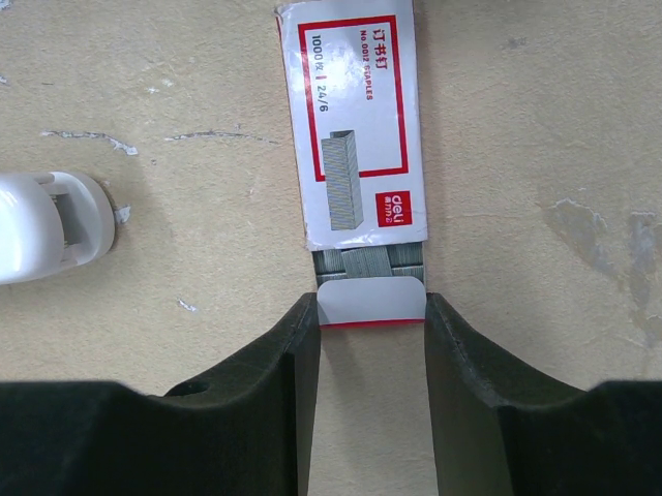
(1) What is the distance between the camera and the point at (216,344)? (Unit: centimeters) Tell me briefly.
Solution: The point at (216,344) lies at roughly 16.1 centimeters from the camera.
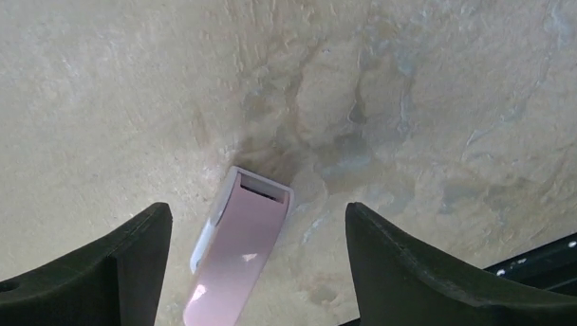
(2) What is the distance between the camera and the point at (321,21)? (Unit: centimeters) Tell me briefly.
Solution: The point at (321,21) lies at roughly 15.2 centimeters from the camera.
